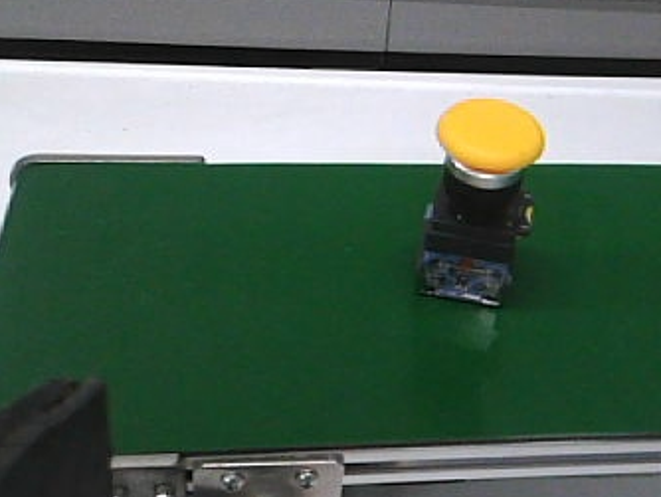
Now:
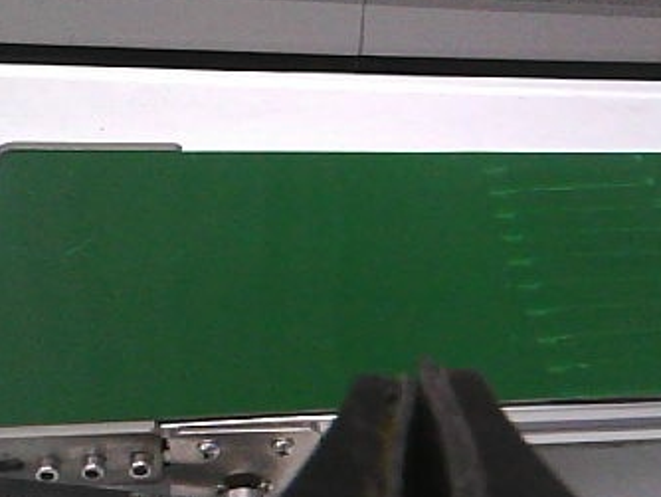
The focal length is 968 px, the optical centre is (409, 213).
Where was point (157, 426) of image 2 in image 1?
[181, 459]
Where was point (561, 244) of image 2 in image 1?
[592, 264]
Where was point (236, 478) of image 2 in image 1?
out of view
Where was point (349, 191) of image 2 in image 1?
[375, 206]
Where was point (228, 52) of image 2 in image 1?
[252, 48]
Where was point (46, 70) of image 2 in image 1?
[69, 66]
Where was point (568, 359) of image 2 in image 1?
[600, 389]
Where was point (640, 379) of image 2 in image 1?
out of view
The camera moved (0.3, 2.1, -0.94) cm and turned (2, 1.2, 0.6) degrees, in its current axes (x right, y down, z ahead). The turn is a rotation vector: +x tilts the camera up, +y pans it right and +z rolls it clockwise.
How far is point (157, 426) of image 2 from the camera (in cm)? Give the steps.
Same point in image 1: (181, 459)
Lens distortion: small
Corrected for the turn = (181, 459) rotated by (-2, -1.2, -0.6) degrees = (160, 499)
Disparity in y = 499 - 426 = 73 px
Pixels from centre = 499 - 213 = 286 px
Depth = (focal length * move down - pixels from centre * move ahead) / disparity = (968 * 2.1 - 286 * (-0.94)) / 73 = (2032.8 - (-268.84)) / 73 = 2301.64 / 73 = 31.5 cm
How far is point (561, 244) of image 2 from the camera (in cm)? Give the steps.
Same point in image 1: (592, 264)
Lens distortion: small
Corrected for the turn = (592, 264) rotated by (-2, -1.2, -0.6) degrees = (572, 296)
Disparity in y = 296 - 244 = 52 px
Pixels from centre = 296 - 213 = 83 px
Depth = (focal length * move down - pixels from centre * move ahead) / disparity = (968 * 2.1 - 83 * (-0.94)) / 52 = (2032.8 - (-78.02)) / 52 = 2110.82 / 52 = 40.6 cm
